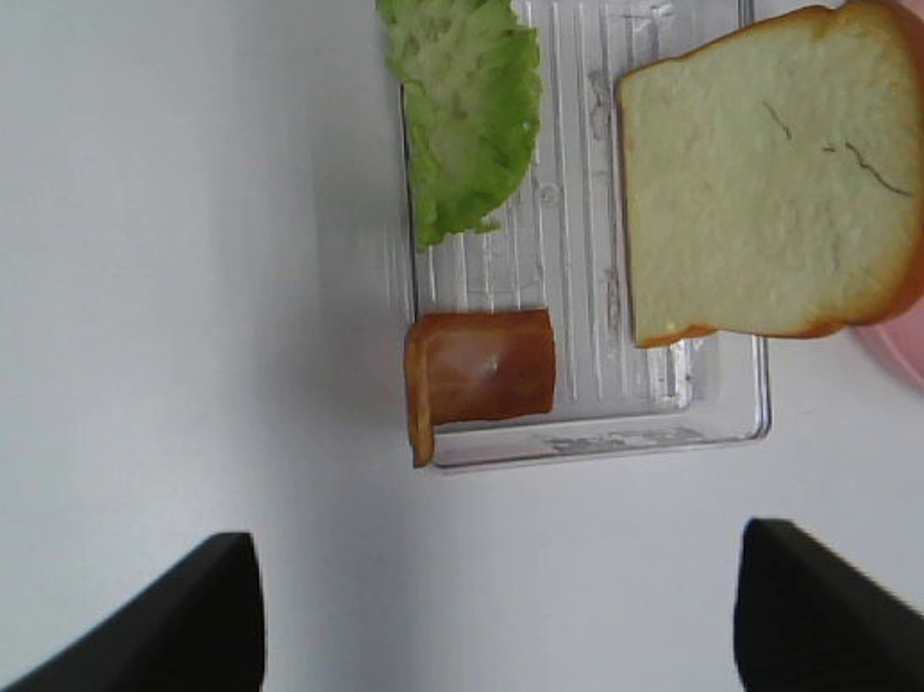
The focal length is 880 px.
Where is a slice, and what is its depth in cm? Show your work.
Pixel: (792, 149)
Edge pixels: (784, 16), (803, 335)
Span in the image = √((803 - 784)² + (335 - 16)²) = 320 px
Real span ≈ 10.2 cm
Depth = focal length · real span / span in the image = 880 · 10.2 / 320 = 28.1 cm
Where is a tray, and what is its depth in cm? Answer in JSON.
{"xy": [606, 20], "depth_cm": 36.4}
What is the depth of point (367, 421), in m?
0.343
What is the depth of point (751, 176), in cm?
30.0
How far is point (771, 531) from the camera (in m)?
0.113
